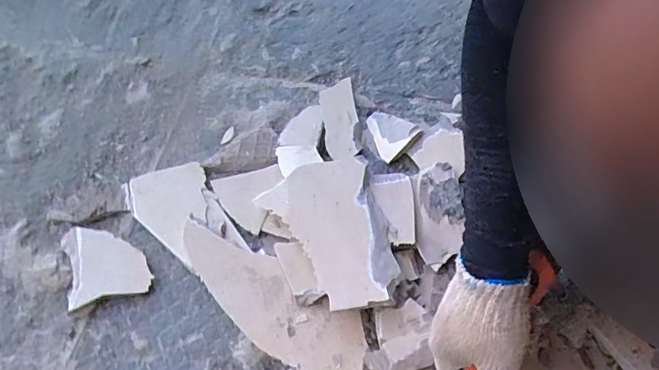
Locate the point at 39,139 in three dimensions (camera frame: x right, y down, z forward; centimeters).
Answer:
(-40.0, -6.4, 63.6)

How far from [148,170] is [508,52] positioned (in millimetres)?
469

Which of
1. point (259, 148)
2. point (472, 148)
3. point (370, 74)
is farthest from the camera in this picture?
point (370, 74)

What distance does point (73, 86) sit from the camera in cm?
66.2

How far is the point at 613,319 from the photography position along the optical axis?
0.508m

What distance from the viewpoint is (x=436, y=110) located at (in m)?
0.674

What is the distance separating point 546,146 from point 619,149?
0.079m

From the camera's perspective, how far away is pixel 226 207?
595 millimetres

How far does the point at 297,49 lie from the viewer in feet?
2.377

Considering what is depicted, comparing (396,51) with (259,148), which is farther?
(396,51)

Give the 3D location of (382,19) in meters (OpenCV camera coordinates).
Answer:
(0.088, -0.279, 0.771)

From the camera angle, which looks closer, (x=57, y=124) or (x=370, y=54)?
(x=57, y=124)

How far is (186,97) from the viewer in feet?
2.184

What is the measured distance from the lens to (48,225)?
1.911 ft

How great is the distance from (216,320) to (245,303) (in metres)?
0.043

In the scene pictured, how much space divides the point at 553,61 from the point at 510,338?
24.5cm

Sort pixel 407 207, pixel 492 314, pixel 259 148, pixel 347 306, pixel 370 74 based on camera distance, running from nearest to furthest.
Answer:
pixel 492 314, pixel 347 306, pixel 407 207, pixel 259 148, pixel 370 74

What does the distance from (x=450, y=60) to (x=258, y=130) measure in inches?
12.72

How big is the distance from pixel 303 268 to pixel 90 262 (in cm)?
26.3

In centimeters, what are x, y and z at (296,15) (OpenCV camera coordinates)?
(-5.5, -28.2, 76.2)

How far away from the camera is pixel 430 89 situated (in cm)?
69.9

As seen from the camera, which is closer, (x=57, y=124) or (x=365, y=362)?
(x=365, y=362)

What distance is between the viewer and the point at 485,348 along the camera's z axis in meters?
0.378
